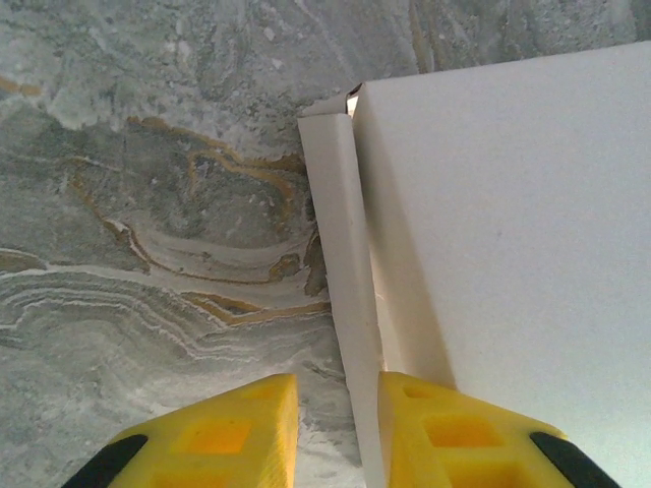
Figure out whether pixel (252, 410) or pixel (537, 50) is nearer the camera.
pixel (252, 410)
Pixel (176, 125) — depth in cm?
~9 centimeters
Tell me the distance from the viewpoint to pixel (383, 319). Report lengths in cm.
~11 centimeters
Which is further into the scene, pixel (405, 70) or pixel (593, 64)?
pixel (405, 70)
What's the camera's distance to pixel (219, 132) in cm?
~10 centimeters
